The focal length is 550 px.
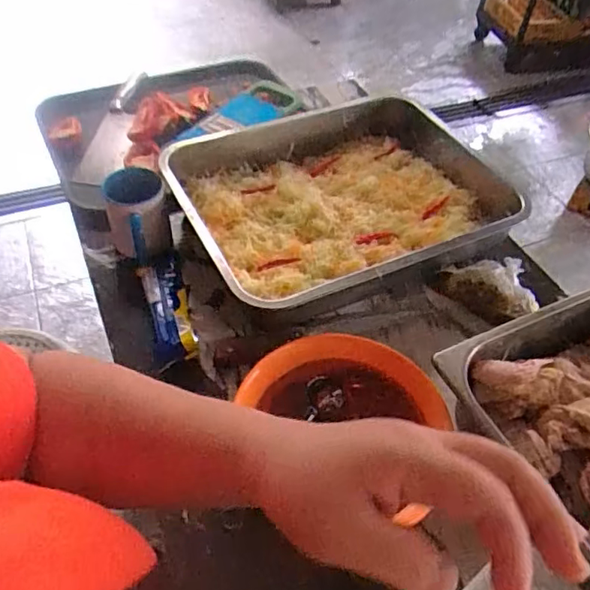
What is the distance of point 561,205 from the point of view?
2.363 metres

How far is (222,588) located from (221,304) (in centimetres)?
33.4

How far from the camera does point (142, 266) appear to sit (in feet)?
2.476

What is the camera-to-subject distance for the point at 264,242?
76.5 cm

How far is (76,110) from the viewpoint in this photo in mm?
1024

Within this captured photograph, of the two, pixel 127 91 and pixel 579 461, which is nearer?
pixel 579 461

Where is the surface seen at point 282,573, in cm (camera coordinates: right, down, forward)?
(-1.1, 25.7, 50.9)

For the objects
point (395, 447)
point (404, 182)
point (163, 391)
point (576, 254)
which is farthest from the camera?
point (576, 254)

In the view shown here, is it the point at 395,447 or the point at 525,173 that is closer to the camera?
the point at 395,447

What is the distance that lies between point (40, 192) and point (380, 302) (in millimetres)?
1775

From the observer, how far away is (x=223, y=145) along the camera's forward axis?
825 millimetres

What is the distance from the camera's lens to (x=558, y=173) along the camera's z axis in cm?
249.9

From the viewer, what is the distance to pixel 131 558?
255mm

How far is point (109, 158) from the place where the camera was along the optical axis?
0.929 meters

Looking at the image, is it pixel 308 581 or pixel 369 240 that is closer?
pixel 308 581

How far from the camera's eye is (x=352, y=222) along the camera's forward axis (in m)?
0.788

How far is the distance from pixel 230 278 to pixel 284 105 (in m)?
0.529

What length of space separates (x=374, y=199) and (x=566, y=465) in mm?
443

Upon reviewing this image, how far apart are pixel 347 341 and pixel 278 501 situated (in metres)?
0.380

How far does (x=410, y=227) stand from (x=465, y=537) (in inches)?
16.78

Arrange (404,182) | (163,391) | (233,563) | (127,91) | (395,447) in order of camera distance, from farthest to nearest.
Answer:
(127,91)
(404,182)
(233,563)
(163,391)
(395,447)

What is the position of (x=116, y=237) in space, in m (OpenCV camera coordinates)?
(-0.246, -0.079, 0.761)

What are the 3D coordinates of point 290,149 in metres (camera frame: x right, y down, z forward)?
(-0.007, -0.235, 0.888)
